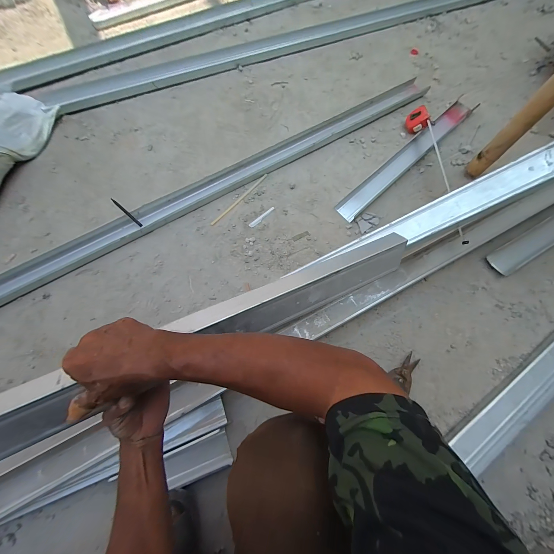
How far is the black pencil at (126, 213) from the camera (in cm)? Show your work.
Opposite edges: (111, 198), (142, 227)
Physical size across the line of sight: about 12.9 cm
Size in pixels = sqrt((142 - 111)^2 + (227 - 198)^2) = 42 px
Focal length: about 240 px
Depth = focal length * physical size / size in pixels = 240 * 12.9 / 42 = 73.7 cm
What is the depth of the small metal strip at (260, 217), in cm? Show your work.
Opposite edges: (249, 227), (274, 208)
Physical size across the line of sight: about 10.3 cm
Size in pixels = sqrt((274 - 249)^2 + (227 - 208)^2) = 31 px
Depth = focal length * physical size / size in pixels = 240 * 10.3 / 31 = 79.7 cm
